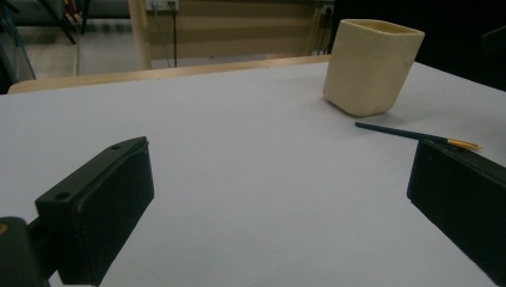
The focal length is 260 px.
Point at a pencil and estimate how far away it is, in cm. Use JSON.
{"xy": [406, 134], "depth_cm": 32.6}
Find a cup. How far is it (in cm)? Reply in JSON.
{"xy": [376, 44], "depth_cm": 30.0}
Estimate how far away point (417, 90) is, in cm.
46.6
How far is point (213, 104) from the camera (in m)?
0.352
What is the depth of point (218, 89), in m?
0.397
